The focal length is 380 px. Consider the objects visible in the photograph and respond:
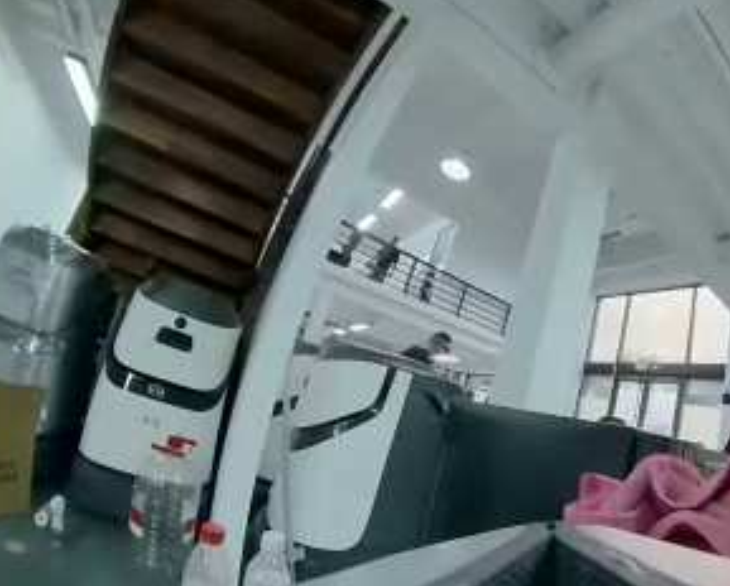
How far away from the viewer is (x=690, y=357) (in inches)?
192.56

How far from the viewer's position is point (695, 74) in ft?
4.051

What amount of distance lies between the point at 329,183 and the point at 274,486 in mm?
1219

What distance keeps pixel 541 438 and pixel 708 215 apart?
2.720m

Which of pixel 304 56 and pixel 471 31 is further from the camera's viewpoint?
pixel 304 56

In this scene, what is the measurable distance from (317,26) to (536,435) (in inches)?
85.88

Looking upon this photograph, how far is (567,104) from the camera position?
62.75 inches

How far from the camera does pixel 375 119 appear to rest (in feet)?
4.921

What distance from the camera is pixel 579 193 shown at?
4.906 ft

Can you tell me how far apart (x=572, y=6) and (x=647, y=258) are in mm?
6194

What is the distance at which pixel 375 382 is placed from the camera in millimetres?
1645

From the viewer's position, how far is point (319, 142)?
218.3 cm

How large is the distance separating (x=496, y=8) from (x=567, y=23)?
36.2 cm

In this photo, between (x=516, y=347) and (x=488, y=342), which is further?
(x=488, y=342)

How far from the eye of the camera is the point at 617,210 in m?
5.347

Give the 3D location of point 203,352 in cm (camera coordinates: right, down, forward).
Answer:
(-74.7, 25.3, 185.7)

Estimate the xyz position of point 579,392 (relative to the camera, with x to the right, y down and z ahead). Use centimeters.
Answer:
(441.8, 214.1, 702.3)

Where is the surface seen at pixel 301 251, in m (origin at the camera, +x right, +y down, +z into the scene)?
(-0.211, -0.138, 1.369)

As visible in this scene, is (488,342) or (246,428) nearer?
(246,428)

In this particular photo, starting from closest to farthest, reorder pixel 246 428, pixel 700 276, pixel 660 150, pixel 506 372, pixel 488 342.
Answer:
pixel 246 428 < pixel 506 372 < pixel 660 150 < pixel 700 276 < pixel 488 342

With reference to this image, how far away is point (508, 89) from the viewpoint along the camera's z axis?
1.687 metres

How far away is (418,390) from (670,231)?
1.964 metres

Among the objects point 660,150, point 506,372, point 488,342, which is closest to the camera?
point 506,372
